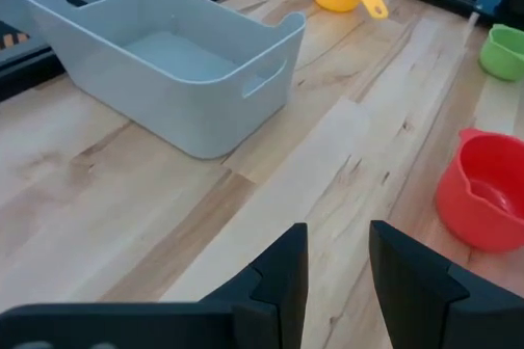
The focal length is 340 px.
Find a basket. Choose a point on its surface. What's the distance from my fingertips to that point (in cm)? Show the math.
Where the fingertips would meet: pixel (337, 236), depth: about 11.0 cm
Basket: pixel (184, 64), depth: about 34.8 cm
Ahead = object depth - fingertip depth = 34.8 - 11.0 = 23.8 cm
Right of the fingertips: about -13.7 cm
Down from the fingertips: about -13.6 cm
Total distance = sqrt(ahead^2 + right^2 + down^2) = sqrt(23.8^2 + (-13.7)^2 + (-13.6)^2) = 30.6 cm
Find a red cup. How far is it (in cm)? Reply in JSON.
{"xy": [505, 188], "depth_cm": 28.5}
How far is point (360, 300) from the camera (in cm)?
22.0
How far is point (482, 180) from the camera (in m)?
0.292
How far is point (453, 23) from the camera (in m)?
0.516
